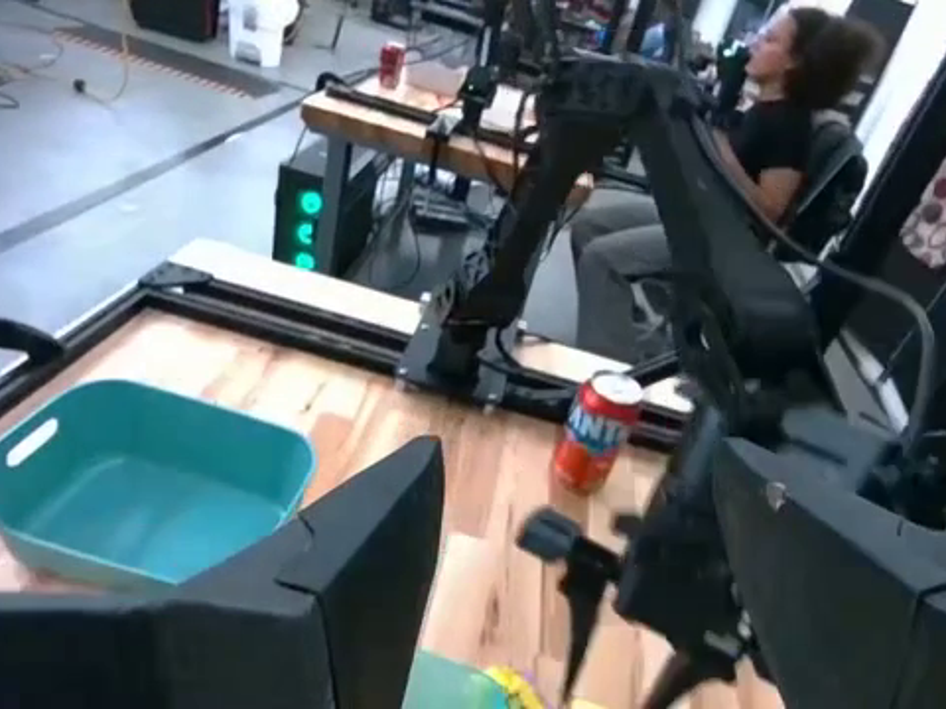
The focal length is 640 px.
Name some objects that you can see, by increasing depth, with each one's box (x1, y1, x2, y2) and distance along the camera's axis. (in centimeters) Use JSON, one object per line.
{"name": "red soda can", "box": [552, 372, 644, 494], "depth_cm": 62.0}
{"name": "wooden workbench", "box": [302, 77, 593, 203], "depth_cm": 166.0}
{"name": "black office chair", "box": [633, 114, 869, 356], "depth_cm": 194.8}
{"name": "red soda can", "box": [378, 41, 406, 89], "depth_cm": 200.7}
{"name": "black computer tower", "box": [272, 136, 392, 280], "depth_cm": 224.3}

